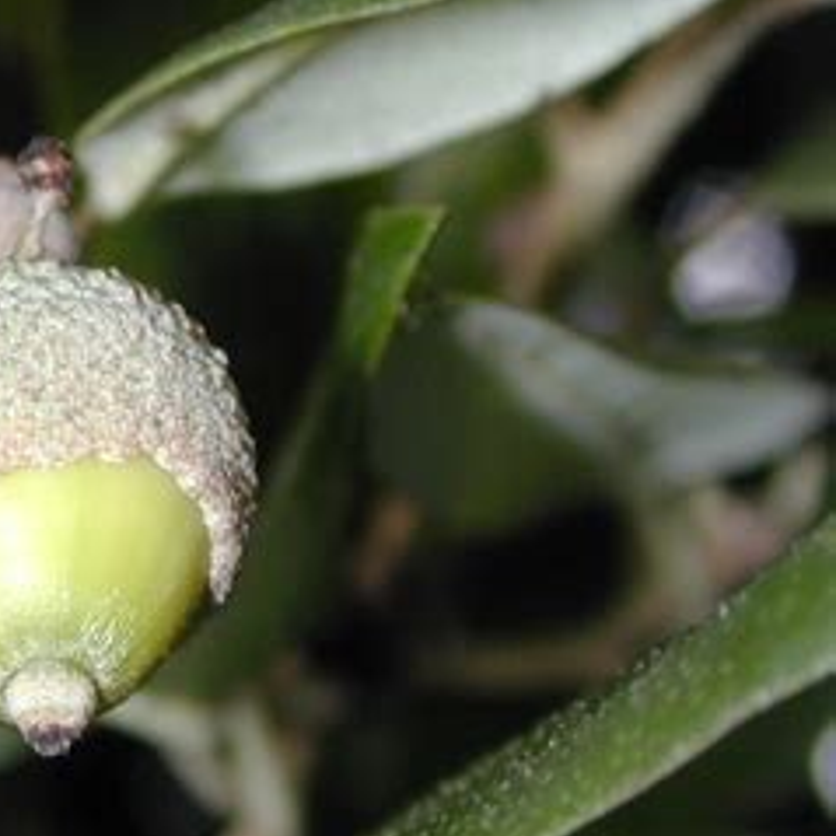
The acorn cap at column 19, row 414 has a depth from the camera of 11 centimeters.
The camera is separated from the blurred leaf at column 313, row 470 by 14 centimeters.
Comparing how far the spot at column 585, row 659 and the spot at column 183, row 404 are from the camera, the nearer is the spot at column 183, row 404.
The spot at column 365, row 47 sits 14 centimeters from the camera.
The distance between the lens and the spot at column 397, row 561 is 18 centimeters.
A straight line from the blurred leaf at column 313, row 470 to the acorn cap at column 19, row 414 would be 3 centimeters long.
